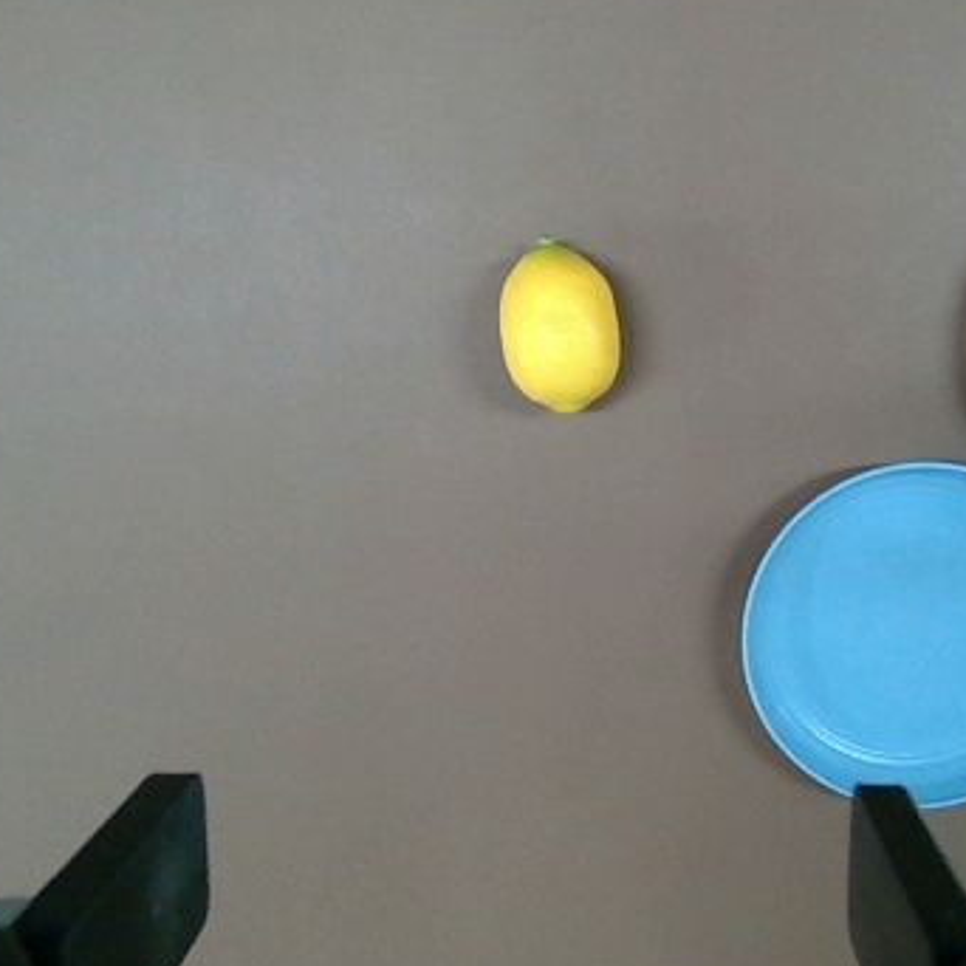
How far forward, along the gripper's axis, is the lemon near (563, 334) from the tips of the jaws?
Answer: 15.8 inches along the approach axis.
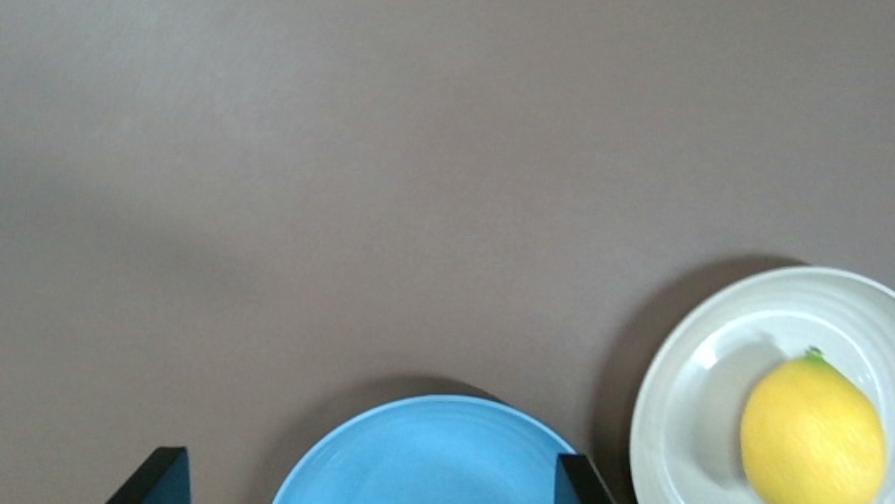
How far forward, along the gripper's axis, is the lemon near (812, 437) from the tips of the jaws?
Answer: 5.5 inches along the approach axis.
